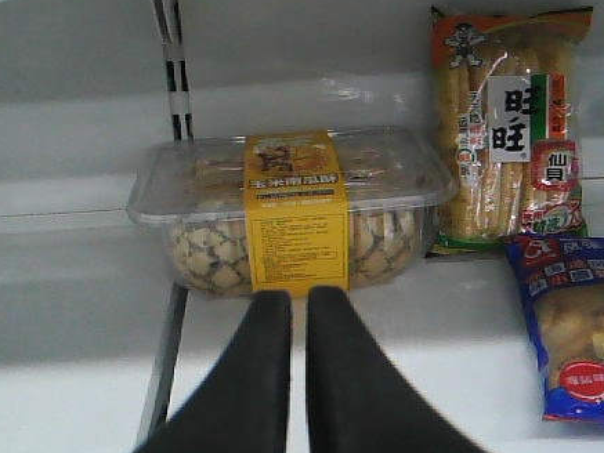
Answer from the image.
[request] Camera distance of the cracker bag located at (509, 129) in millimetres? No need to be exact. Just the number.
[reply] 549
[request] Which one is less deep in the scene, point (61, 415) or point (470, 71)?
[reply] point (61, 415)
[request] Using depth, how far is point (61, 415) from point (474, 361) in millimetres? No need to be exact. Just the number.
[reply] 265
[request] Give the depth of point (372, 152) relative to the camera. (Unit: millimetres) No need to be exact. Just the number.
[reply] 553
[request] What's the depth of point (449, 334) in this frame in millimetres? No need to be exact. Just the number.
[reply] 481
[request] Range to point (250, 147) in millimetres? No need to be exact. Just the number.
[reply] 567
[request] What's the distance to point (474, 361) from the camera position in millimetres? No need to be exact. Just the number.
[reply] 456
